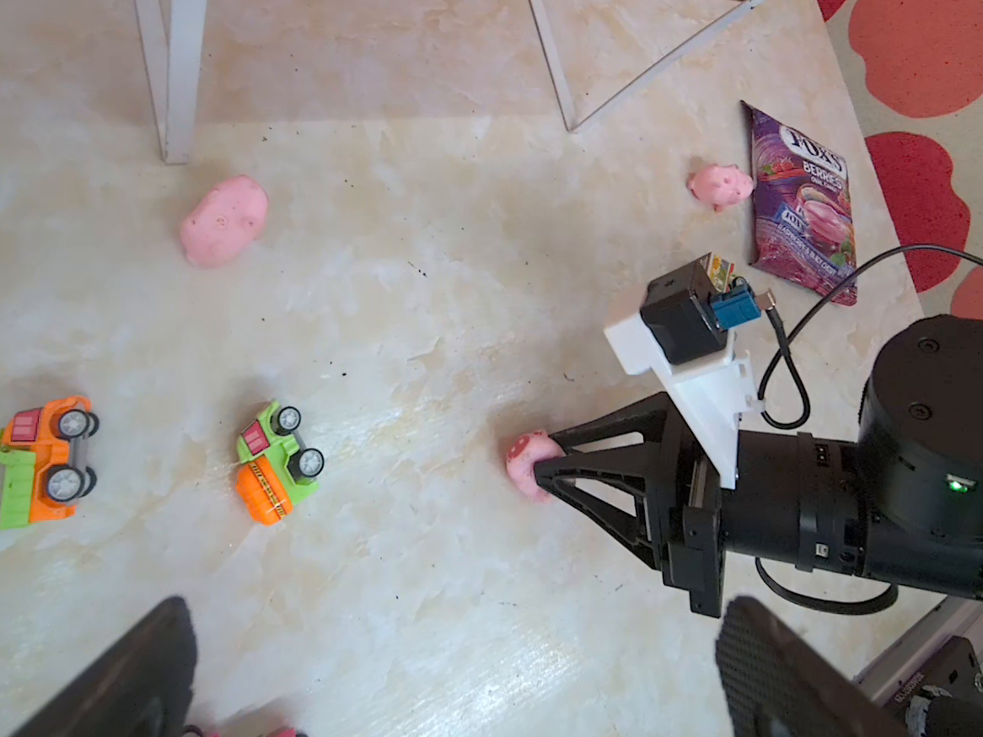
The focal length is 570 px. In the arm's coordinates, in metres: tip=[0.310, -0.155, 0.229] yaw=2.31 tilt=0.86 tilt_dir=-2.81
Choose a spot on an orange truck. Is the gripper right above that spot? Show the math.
Orange truck: at (37, 449)
Spot straight below the gripper: (270, 537)
Error right in the picture: about -0.098 m
Error up in the picture: about 0.037 m
Picture right, in the arm's axes = (cos(yaw), sin(yaw)) = (cos(2.31), sin(2.31)) = (-0.674, 0.739)
Picture up, in the arm's axes = (-sin(yaw), cos(yaw)) = (-0.739, -0.674)
Move = error right * picture right + error up * picture up = -0.098 * (-0.674, 0.739) + 0.037 * (-0.739, -0.674) = (0.039, -0.097) m
Goal = tip + move = (0.310, -0.155) + (0.039, -0.097) = (0.349, -0.252) m
Distance to move = sqrt(0.039^2 + (-0.097)^2) = 0.105 m
Lined up (within 0.02 m)? 0.105 >= 0.02, so no
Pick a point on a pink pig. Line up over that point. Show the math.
Pink pig: at (222, 223)
Spot straight below the gripper: (270, 537)
Error right in the picture: about -0.040 m
Error up in the picture: about 0.140 m
Picture right, in the arm's axes = (cos(yaw), sin(yaw)) = (cos(2.31), sin(2.31)) = (-0.674, 0.739)
Picture up, in the arm's axes = (-sin(yaw), cos(yaw)) = (-0.739, -0.674)
Move = error right * picture right + error up * picture up = -0.040 * (-0.674, 0.739) + 0.140 * (-0.739, -0.674) = (-0.077, -0.124) m
Goal = tip + move = (0.310, -0.155) + (-0.077, -0.124) = (0.233, -0.279) m
Distance to move = sqrt((-0.077)^2 + (-0.124)^2) = 0.146 m
Already lined up (within 0.02 m)? 0.146 >= 0.02, so no
